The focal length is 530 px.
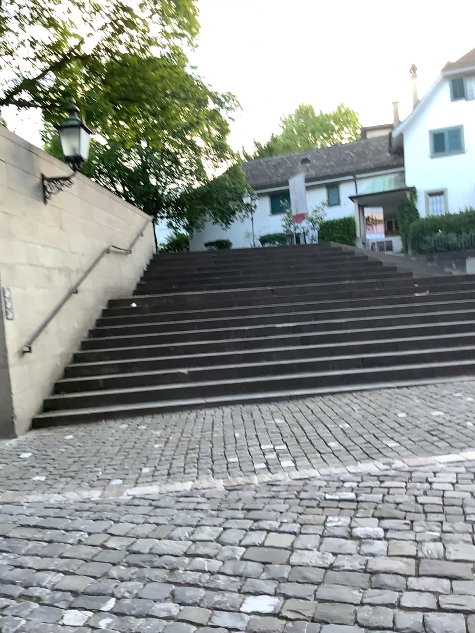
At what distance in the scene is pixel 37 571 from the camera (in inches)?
105

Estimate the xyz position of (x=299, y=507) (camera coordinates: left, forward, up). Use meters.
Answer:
(-0.38, 3.20, -1.20)

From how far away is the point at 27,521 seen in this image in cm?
332

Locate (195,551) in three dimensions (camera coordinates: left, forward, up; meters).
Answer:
(0.21, 2.75, -1.26)

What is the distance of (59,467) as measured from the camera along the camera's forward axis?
4.38m

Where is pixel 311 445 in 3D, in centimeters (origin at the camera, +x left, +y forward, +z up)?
(-63, 441, -113)

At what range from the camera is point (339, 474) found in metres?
3.70

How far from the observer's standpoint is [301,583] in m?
2.36

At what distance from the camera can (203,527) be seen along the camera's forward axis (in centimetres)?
305

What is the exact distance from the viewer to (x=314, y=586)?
2.33 m

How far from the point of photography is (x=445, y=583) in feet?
7.38

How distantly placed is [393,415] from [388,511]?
2.06m

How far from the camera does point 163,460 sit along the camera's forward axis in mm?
4371

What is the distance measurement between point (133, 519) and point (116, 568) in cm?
59
